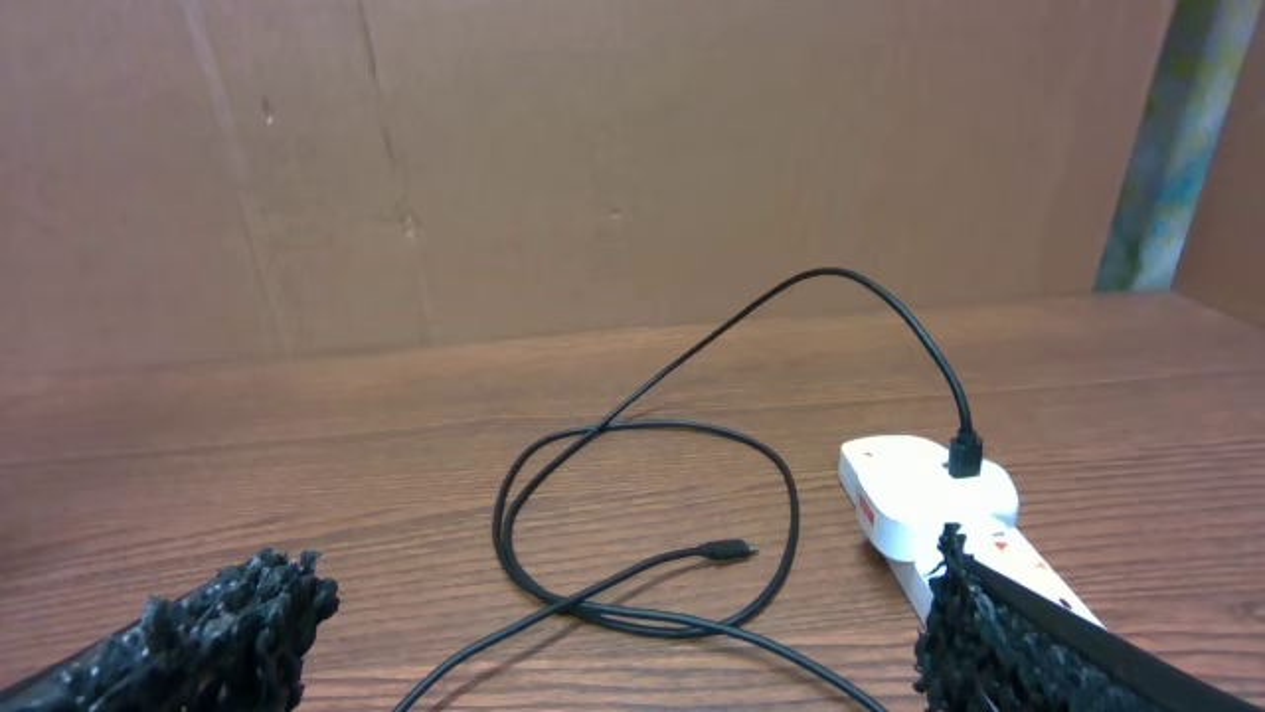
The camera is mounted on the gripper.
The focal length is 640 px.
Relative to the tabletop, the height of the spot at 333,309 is 1.7 in.
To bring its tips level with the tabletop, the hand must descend 7.3 in.
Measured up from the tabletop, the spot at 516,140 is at 7.3 in.
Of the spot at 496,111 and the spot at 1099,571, the spot at 1099,571 is lower.
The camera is 10.1 in above the tabletop.
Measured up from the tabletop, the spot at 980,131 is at 6.4 in.
